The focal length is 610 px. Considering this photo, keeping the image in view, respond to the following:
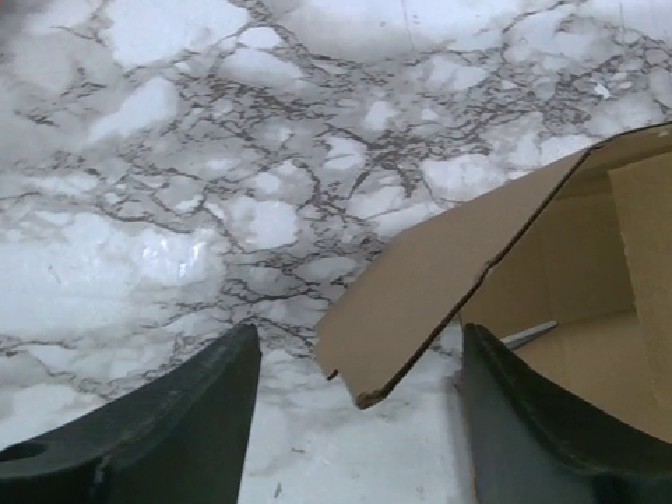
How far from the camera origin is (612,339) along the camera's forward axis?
0.929 feet

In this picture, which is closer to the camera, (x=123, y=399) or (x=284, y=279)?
(x=123, y=399)

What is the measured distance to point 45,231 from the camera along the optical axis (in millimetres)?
258

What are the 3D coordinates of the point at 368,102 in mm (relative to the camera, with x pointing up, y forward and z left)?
(67, 273, -15)

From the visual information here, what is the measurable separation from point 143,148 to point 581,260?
0.205 m

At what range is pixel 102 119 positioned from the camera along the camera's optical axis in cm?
26.1

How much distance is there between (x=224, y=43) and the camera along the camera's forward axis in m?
0.267

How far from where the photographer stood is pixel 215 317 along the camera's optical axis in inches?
10.44

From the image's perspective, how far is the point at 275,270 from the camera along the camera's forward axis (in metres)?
0.268

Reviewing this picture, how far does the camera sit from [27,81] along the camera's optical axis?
0.258 metres

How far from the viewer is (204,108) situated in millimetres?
266

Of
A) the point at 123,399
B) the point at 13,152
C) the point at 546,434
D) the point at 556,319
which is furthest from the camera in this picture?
the point at 556,319

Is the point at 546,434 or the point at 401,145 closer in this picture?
the point at 546,434

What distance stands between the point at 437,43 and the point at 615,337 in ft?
0.538

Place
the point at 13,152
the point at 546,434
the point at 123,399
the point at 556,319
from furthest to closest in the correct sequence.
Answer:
the point at 556,319, the point at 13,152, the point at 123,399, the point at 546,434

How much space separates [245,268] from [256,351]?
4.89 inches

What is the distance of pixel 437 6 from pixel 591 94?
0.282 feet

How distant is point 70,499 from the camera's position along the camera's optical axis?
0.200ft

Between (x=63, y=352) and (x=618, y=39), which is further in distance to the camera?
(x=618, y=39)

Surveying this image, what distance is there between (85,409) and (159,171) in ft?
0.342

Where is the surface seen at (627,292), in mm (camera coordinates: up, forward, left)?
(-20, 284, -143)

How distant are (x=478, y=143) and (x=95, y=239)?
173 mm

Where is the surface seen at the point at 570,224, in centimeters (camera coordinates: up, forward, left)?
(1.3, 27.9, -11.2)
